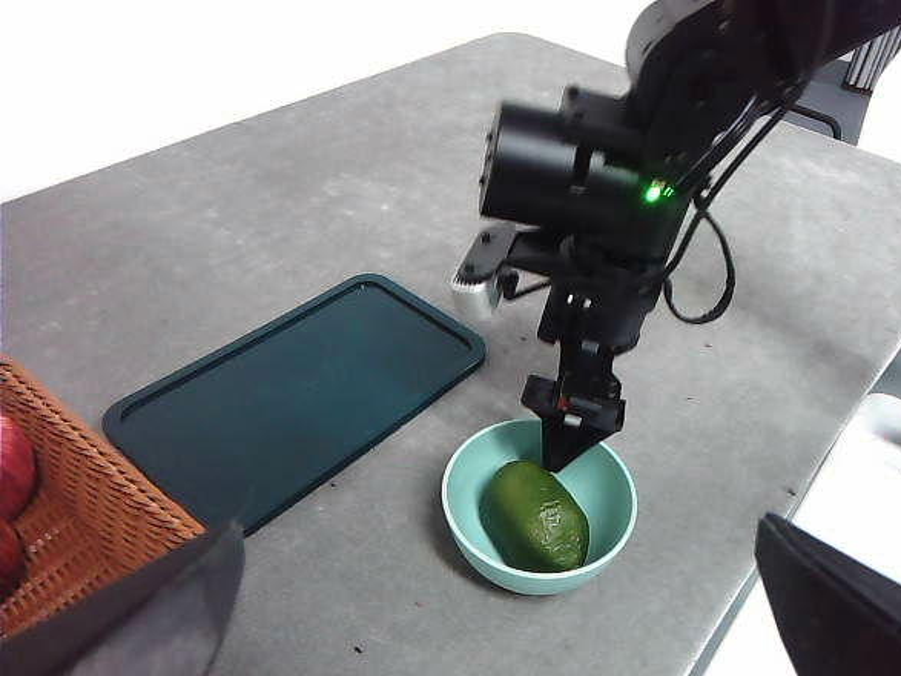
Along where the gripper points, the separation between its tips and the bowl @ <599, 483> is 30.9 cm.
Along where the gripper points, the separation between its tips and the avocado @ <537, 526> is 27.2 cm.
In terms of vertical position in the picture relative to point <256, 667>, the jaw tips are further up.
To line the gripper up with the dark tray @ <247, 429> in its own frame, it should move 19.3 cm left and 15.5 cm down.
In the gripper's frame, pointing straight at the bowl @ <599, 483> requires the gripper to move down.
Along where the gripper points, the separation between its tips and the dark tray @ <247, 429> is 37.2 cm.
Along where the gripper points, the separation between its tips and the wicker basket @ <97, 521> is 26.7 cm.
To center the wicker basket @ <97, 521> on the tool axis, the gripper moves 25.1 cm left and 16.8 cm down.
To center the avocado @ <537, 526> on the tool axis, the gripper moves 2.1 cm right and 17.6 cm down.
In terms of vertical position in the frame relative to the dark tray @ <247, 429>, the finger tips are further down.
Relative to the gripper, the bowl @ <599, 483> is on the right.
